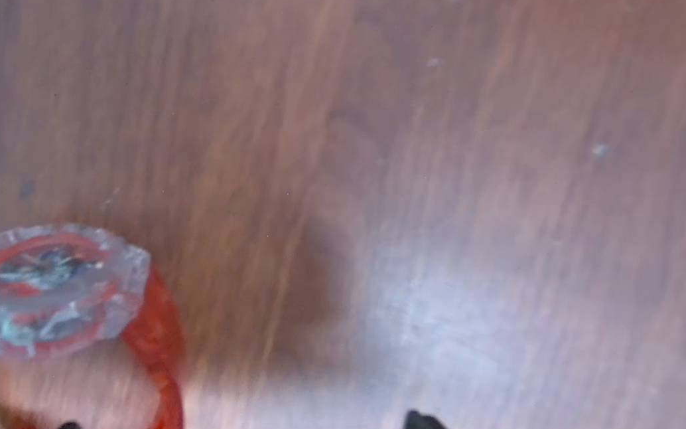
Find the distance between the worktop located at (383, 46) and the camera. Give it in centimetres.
11.0 cm.
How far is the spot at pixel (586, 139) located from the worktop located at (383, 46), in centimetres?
5.6 cm.
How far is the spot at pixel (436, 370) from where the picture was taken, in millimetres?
135 mm.
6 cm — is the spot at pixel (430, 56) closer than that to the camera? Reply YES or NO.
NO.
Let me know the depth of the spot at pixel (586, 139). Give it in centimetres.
12.6 cm.
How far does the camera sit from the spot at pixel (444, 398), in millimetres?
138 mm.
